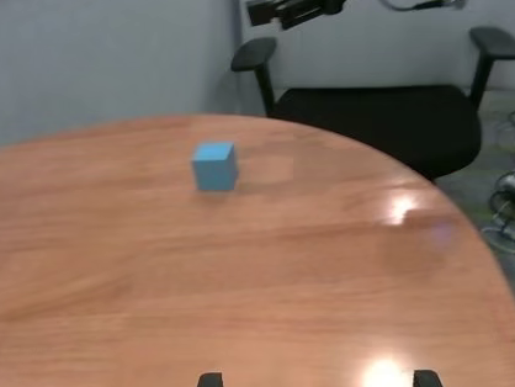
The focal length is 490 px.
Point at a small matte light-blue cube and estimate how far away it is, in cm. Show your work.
Location: (214, 168)
Edge pixels: (214, 142), (214, 190)
Size in pixels = 190 − 142 = 48 px
Real size ≈ 4.1 cm
Depth = focal length × real size / size in pixels = 490 × 4.1 / 48 = 41.9 cm
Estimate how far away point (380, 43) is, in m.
1.305
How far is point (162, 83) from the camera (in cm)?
101.0
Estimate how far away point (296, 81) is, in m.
1.401
